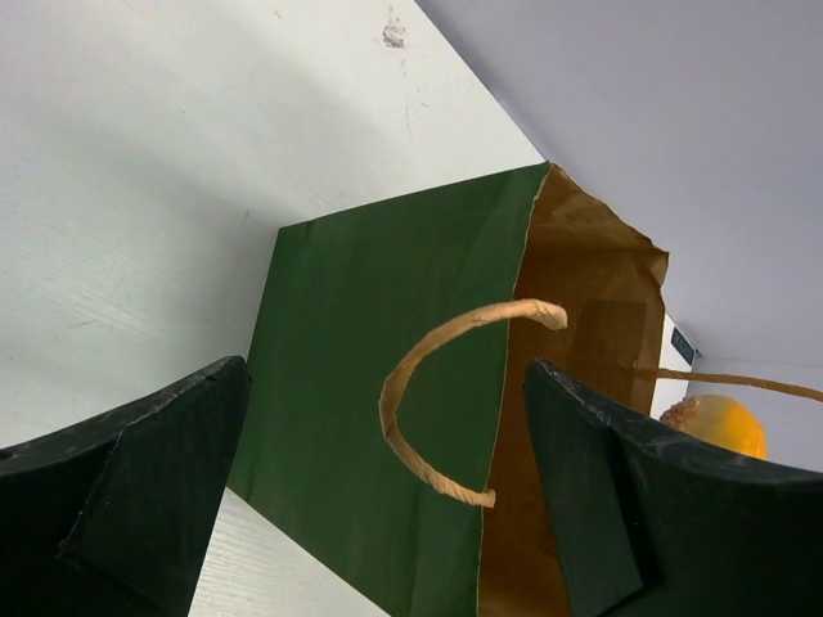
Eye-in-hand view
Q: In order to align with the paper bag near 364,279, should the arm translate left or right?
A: Left, as far as I can tell.
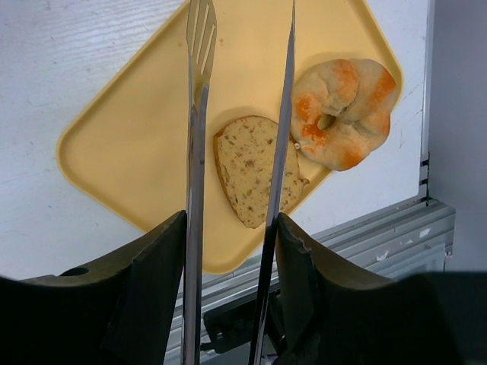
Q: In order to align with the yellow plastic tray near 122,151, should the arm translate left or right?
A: Left, as far as I can tell.
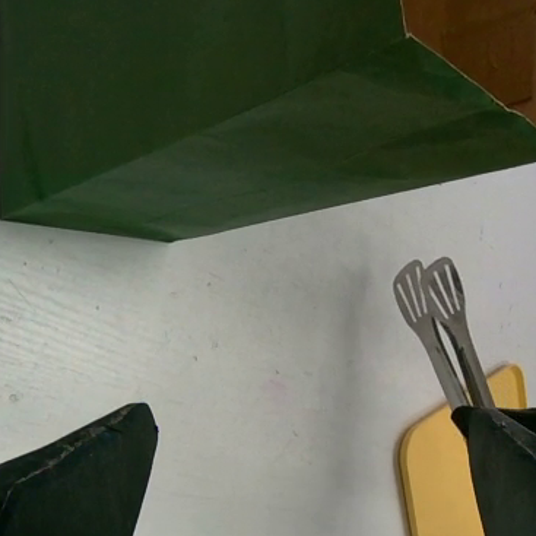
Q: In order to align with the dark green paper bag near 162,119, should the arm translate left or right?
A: Left, as far as I can tell.
